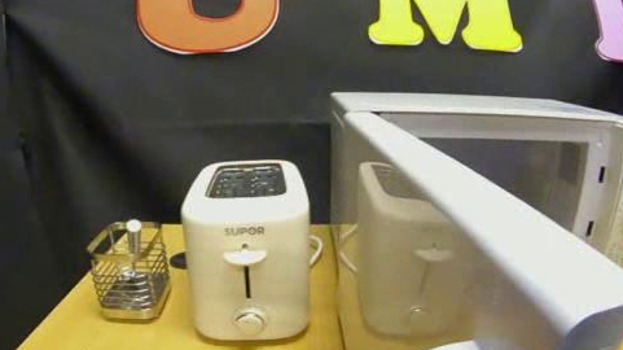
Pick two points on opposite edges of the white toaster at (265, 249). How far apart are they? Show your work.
Real span ≈ 11.2 cm
Edges: (185, 252), (309, 248)
Span in pixels = √((309 - 185)² + (252 - 248)²) = 124 px
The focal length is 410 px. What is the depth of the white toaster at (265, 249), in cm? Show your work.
Depth = focal length · real span / span in pixels = 410 · 11.2 / 124 = 37.0 cm
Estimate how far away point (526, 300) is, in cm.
8.3
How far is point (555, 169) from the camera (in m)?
0.436
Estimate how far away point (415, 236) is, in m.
0.170
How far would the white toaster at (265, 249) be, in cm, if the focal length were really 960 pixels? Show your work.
Depth = focal length · real span / span in pixels = 960 · 11.2 / 124 = 86.7 cm
